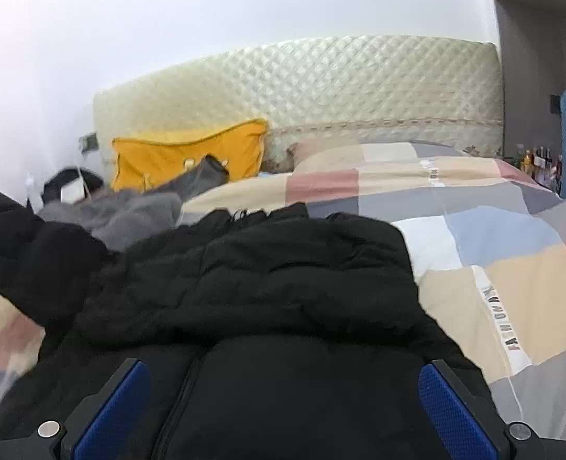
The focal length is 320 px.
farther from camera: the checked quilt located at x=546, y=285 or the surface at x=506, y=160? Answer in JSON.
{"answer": "surface at x=506, y=160"}
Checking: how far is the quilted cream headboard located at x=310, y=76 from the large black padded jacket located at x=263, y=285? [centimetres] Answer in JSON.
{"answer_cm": 98.4}
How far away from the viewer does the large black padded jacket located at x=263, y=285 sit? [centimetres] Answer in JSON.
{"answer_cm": 34.9}
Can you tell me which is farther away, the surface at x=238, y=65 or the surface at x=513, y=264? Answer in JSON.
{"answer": "surface at x=238, y=65"}
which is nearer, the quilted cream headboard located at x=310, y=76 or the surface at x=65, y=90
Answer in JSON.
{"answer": "quilted cream headboard located at x=310, y=76"}
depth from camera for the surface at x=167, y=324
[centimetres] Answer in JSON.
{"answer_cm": 32.8}
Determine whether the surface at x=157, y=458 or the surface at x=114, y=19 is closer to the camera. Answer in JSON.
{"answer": "surface at x=157, y=458"}
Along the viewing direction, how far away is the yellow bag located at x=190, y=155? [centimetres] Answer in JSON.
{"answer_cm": 111.1}
